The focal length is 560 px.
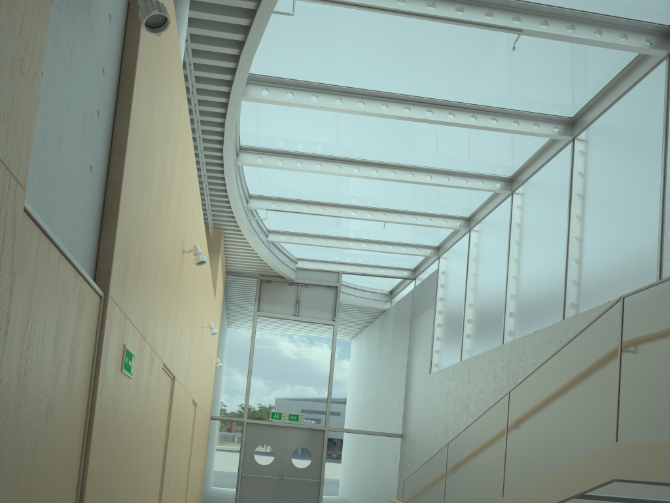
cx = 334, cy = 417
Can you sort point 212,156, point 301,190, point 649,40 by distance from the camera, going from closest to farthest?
1. point 649,40
2. point 212,156
3. point 301,190

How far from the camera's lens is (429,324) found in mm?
12674

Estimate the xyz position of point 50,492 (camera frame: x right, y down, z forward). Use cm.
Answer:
(-110, 29, 215)

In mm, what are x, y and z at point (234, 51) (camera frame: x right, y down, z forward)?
(-1008, -3677, 5580)

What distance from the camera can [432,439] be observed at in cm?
1175

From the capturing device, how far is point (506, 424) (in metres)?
5.27

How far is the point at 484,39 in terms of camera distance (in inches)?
237

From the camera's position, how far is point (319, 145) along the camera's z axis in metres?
8.30

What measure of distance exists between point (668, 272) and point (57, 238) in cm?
571

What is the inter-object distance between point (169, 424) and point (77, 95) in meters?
3.62

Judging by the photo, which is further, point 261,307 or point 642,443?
point 261,307

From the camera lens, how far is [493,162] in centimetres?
867

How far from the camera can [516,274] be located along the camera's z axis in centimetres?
879

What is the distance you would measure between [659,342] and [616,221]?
12.4ft

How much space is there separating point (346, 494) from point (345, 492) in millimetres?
73

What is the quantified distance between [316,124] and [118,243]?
6063 mm

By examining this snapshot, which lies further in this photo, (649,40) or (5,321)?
(649,40)

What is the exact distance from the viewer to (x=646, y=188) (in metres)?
6.02

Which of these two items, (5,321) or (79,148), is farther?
(79,148)

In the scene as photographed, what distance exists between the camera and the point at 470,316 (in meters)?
10.4

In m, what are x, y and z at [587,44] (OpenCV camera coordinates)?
(2.61, -3.86, 5.75)

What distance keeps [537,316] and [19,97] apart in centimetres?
758

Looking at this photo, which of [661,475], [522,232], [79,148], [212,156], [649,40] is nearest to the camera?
[79,148]
